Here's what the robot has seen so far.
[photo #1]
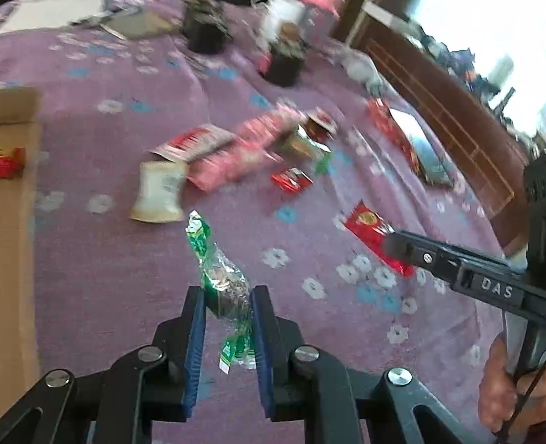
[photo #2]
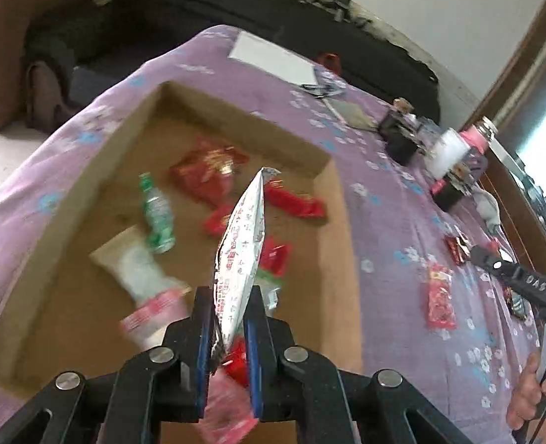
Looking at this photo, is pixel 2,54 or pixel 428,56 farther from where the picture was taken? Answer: Pixel 428,56.
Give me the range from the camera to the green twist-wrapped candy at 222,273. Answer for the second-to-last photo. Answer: Approx. 11.9 cm.
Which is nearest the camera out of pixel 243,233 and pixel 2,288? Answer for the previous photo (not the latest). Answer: Pixel 2,288.
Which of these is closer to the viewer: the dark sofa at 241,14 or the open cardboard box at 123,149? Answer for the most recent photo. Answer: The open cardboard box.
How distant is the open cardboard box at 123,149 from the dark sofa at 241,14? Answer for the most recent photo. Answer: Approx. 138.6 cm.
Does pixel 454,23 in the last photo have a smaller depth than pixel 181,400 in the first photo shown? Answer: No.
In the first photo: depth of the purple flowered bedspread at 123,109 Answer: Approx. 26.6 cm.
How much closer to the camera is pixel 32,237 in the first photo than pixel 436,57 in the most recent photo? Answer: 134.7 cm.
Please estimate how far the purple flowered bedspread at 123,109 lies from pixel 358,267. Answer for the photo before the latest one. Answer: Approx. 27.2 cm.
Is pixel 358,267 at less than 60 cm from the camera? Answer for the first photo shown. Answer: Yes.
